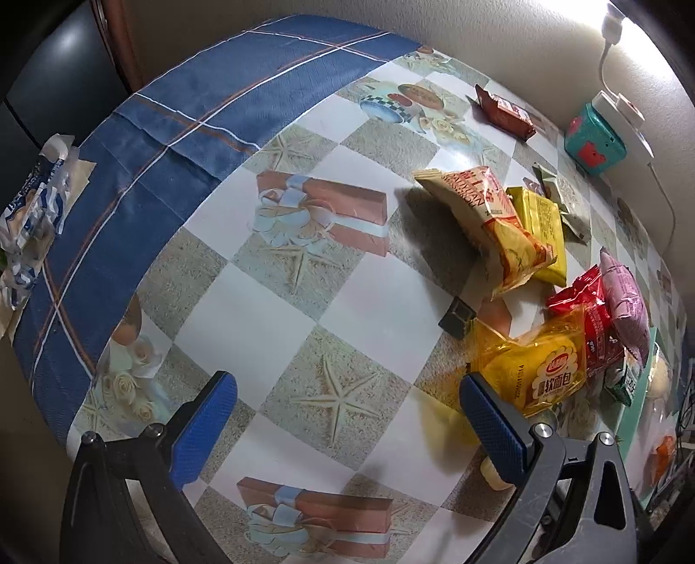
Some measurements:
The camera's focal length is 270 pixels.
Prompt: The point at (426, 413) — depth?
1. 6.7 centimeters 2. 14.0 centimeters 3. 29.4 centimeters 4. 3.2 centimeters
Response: 2.

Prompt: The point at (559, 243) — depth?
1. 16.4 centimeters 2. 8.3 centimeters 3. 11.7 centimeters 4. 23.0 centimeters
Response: 1.

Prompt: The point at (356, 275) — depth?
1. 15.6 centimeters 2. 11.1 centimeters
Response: 1.

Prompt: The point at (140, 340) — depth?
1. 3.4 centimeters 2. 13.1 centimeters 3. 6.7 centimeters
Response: 2.

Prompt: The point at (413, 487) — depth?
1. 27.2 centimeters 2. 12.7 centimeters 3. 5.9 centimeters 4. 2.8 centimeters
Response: 2.

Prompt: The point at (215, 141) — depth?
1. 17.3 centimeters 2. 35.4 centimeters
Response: 1.

